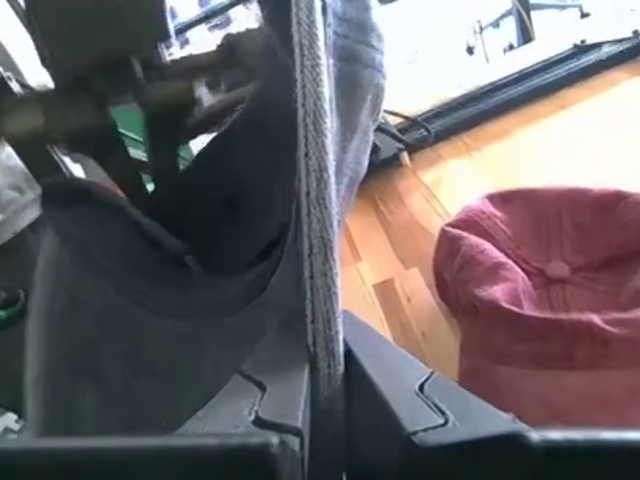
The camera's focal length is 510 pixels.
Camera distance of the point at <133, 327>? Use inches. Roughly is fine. ~7 inches
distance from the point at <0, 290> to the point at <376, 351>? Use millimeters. ~830 millimeters
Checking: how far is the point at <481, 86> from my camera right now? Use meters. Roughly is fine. ~0.73 meters
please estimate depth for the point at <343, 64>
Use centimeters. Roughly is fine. ~14 centimeters
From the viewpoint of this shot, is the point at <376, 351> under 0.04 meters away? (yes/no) No
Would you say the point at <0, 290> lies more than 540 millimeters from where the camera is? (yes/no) Yes
